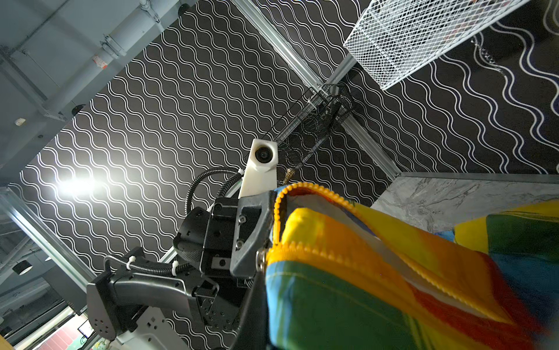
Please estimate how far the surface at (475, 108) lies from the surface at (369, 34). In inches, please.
11.3

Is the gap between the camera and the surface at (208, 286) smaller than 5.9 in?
no

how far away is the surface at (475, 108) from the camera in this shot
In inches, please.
15.3

